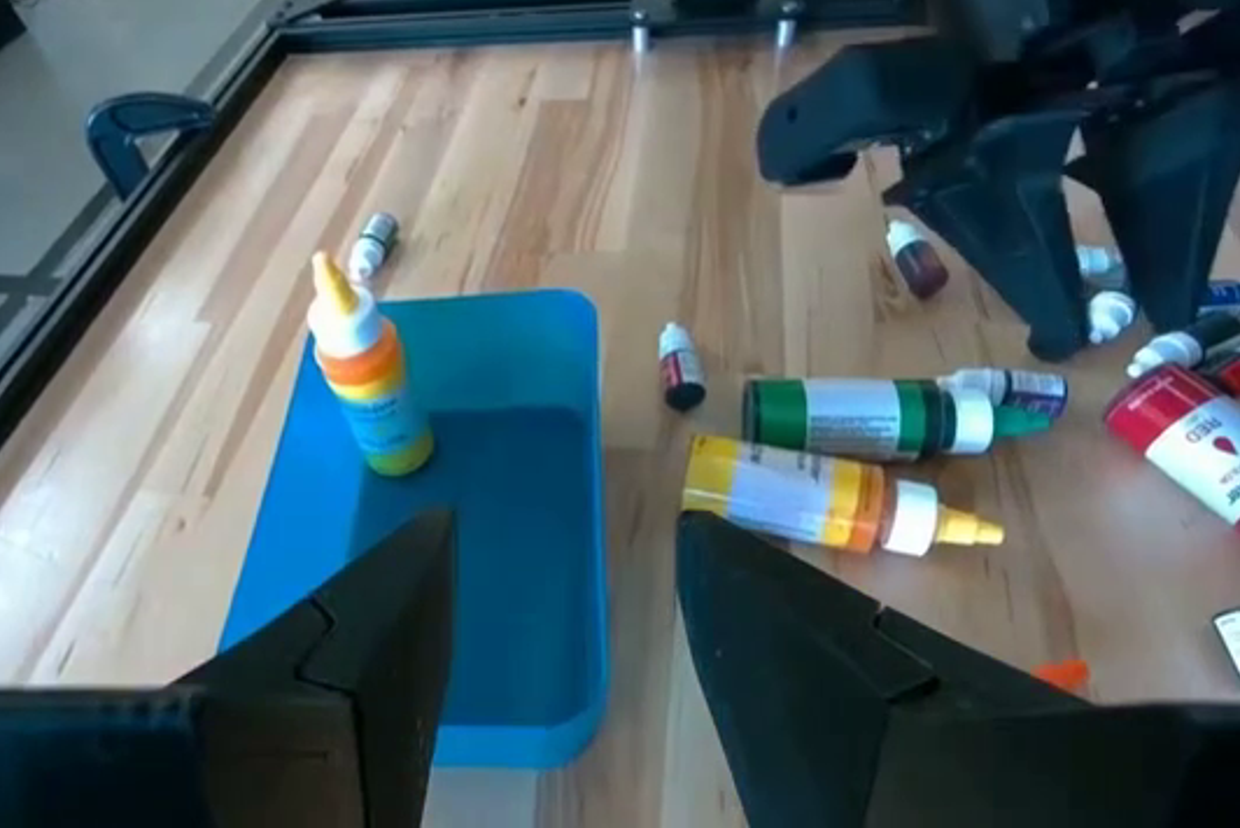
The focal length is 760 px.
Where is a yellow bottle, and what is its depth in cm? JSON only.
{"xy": [360, 353], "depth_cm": 29.5}
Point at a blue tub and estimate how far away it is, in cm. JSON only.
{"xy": [499, 348], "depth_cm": 34.6}
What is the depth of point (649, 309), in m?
0.404
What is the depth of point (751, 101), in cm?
51.6
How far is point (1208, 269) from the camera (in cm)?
23.9
